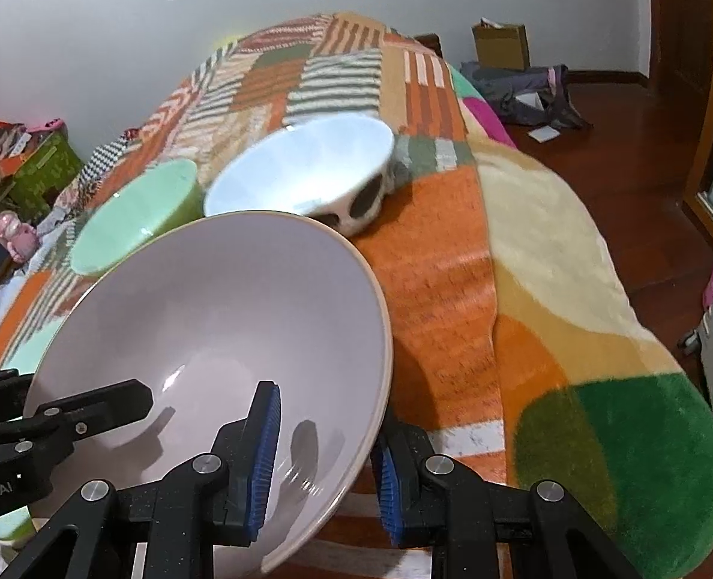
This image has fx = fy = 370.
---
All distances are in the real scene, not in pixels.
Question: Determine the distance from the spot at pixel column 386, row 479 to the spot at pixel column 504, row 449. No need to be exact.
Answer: ~6 cm.

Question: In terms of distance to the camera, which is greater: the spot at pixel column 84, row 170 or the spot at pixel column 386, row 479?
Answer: The spot at pixel column 84, row 170.

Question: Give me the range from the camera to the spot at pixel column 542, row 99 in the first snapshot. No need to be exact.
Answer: ~117 cm.

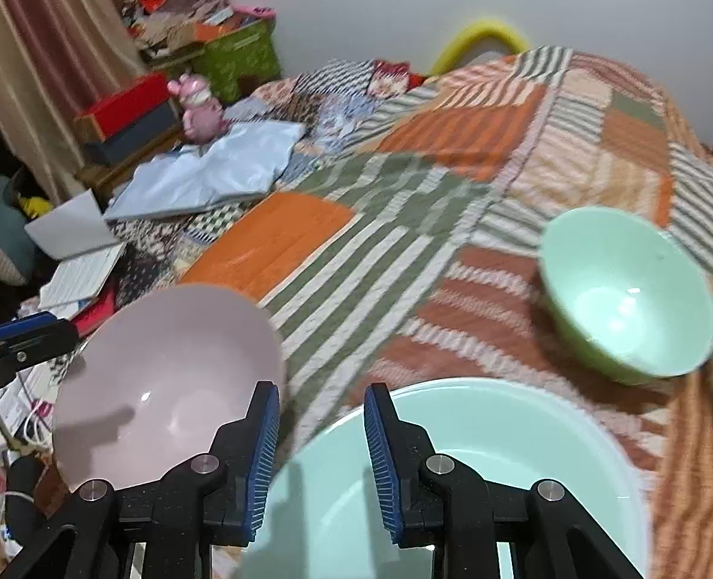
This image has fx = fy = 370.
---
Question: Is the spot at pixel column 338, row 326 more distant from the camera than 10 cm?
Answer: Yes.

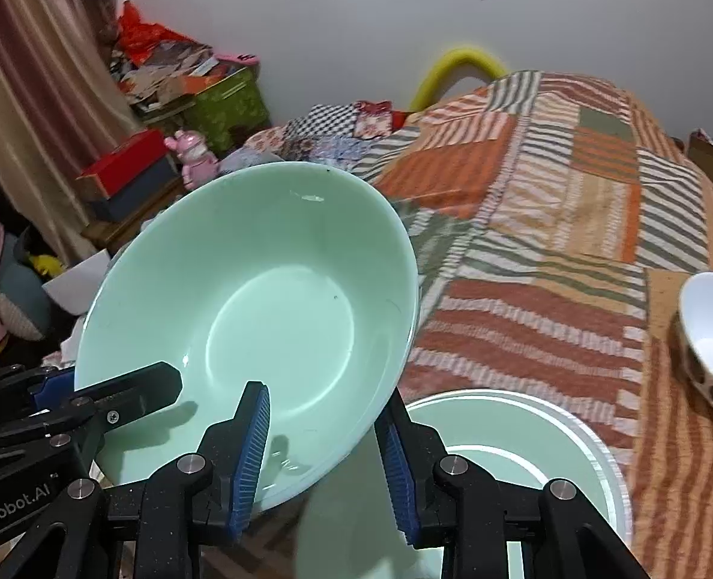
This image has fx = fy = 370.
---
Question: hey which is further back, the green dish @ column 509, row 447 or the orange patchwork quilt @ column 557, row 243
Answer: The orange patchwork quilt.

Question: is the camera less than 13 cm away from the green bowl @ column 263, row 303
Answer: No.

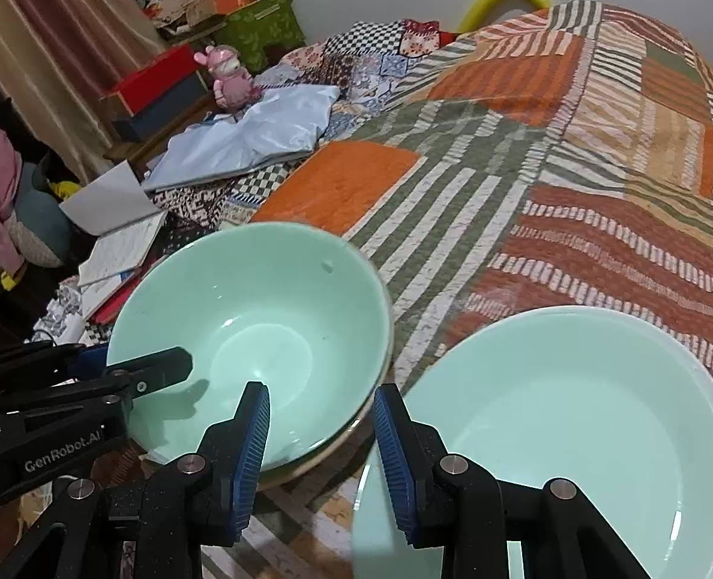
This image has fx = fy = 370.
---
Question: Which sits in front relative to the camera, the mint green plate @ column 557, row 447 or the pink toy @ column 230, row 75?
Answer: The mint green plate.

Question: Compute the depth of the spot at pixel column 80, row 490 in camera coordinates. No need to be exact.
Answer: ~5 cm.

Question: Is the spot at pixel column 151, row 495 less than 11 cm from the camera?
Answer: Yes.

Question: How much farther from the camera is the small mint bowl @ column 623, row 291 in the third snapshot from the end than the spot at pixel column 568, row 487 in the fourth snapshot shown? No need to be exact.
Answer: 17 cm.

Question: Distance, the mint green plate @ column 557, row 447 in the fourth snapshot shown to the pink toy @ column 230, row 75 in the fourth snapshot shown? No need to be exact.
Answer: ~103 cm.

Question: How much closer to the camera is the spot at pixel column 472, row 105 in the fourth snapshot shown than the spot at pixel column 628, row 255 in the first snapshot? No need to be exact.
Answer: 49 cm.

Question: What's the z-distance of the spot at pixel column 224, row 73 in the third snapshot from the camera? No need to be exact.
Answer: ~144 cm.

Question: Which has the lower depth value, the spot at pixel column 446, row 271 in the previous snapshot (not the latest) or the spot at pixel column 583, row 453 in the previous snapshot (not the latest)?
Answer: The spot at pixel column 583, row 453 in the previous snapshot (not the latest).

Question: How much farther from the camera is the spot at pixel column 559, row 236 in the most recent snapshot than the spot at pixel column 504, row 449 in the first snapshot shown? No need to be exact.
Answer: 10 cm.

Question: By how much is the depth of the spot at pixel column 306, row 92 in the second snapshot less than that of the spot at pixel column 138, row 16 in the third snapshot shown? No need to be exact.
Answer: 44 cm.

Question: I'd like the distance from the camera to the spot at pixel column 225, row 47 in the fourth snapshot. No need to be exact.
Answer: ~80 cm.

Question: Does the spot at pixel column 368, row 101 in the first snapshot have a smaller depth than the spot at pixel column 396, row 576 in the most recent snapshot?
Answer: No.

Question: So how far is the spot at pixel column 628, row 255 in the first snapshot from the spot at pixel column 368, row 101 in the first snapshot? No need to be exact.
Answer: ~88 cm.

